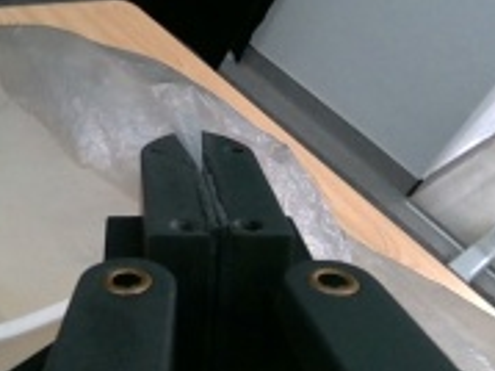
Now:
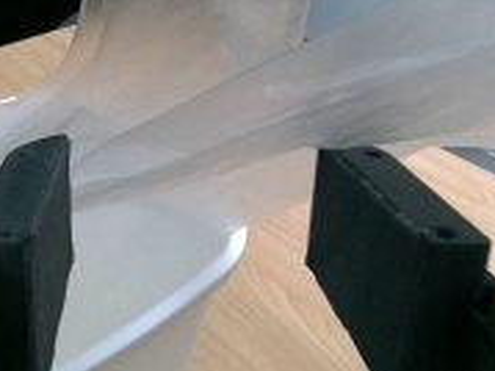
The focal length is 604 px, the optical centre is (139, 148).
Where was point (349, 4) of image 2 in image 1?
[316, 36]
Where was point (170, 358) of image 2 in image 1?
hidden
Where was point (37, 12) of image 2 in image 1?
out of view
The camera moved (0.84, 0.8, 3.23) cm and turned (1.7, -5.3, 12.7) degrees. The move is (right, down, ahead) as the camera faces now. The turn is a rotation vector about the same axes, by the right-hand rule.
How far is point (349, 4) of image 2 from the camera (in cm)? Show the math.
Match in image 1: (316, 36)
Lens distortion: small
Corrected for the turn = (316, 36) rotated by (-1.7, 5.3, -12.7) degrees = (349, 8)
Shift in y = 8 − 4 = 4 px, too small to triangulate
Depth ≈ 189.0 cm
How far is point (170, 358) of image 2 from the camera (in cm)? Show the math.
Match in image 1: hidden, so can't triangulate
Depth ≈ 21.2 cm
